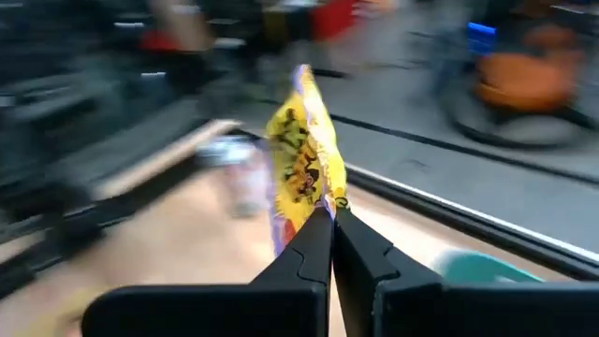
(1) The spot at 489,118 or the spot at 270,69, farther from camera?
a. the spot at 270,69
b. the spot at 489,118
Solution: a. the spot at 270,69
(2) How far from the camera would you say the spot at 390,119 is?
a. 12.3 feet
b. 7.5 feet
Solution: b. 7.5 feet
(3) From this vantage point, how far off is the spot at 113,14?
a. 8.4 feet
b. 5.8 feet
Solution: a. 8.4 feet
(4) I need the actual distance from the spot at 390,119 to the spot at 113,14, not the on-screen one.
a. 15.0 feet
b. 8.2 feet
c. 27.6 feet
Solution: b. 8.2 feet
